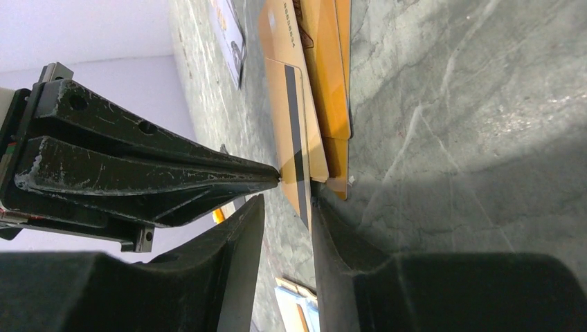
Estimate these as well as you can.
**Question:** Tell me if the surface at (437, 53) is nearer to the camera than 3 centimetres.
**Answer:** Nope.

**Question:** Measured from the camera, is the surface at (115, 227) farther than the surface at (342, 165)?
**Answer:** Yep.

**Question:** The surface at (112, 22) to the surface at (115, 227), how far?
**Answer:** Approx. 65.3 centimetres.

**Question:** What's the z-distance of the surface at (112, 22) from the camera?
**Answer:** Approx. 64.8 centimetres.

**Question:** Tell me if the surface at (3, 108) is nearer to the camera than 30 centimetres.
**Answer:** Yep.

**Question:** Tell me how far into the scene the surface at (133, 224) sits, measured from the camera.
**Answer:** Approx. 19.3 centimetres.

**Question:** How far would I have to move to get from the surface at (3, 108) to the surface at (437, 53) in a straight line?
**Answer:** Approx. 17.7 centimetres.

**Question:** Find the distance between the surface at (301, 77) and the camera.
**Answer:** Approx. 12.6 centimetres.

